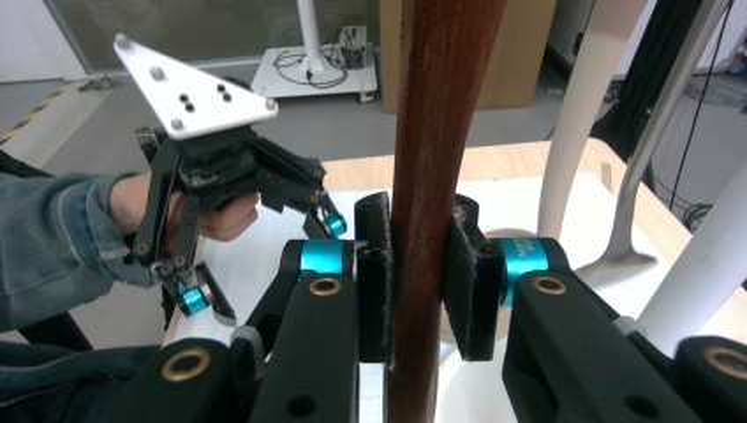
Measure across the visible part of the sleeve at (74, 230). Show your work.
True span ≈ 12.1 cm
Endpoints: (74, 175), (74, 305)
Span in the image = 305 - 175 = 130 px
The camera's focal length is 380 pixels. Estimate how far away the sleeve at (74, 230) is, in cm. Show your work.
Distance from the camera = focal length · true span / span in the image = 380 · 12.1 / 130 = 35.4 cm
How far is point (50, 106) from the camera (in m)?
2.158
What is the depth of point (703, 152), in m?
1.603
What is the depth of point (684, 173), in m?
1.511
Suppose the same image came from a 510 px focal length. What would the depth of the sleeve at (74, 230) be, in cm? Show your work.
Distance from the camera = focal length · true span / span in the image = 510 · 12.1 / 130 = 47.5 cm
